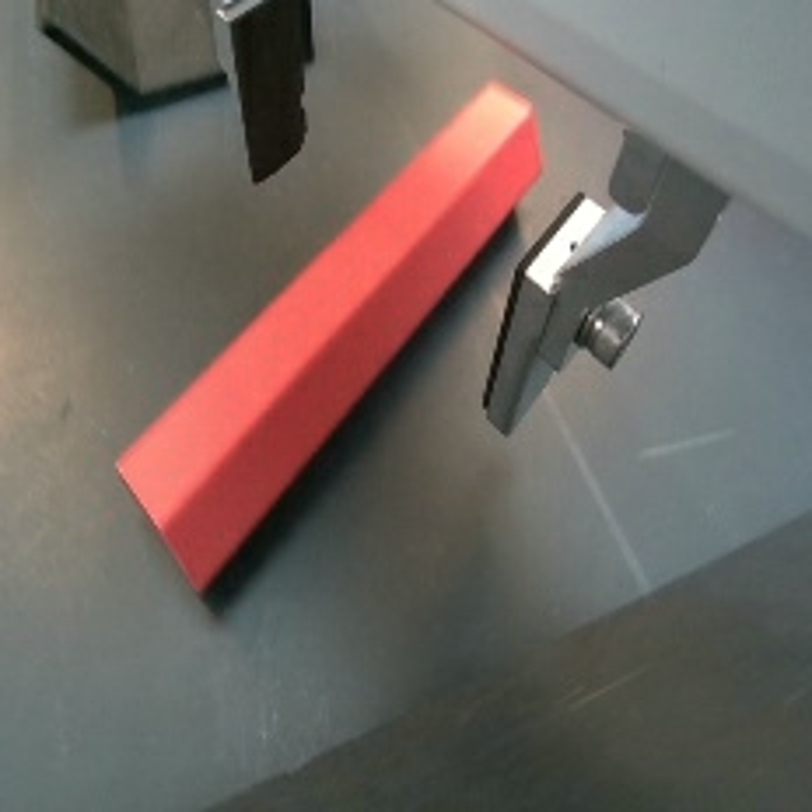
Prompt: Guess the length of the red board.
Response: A ruler laid along the red board would read about 148 mm.

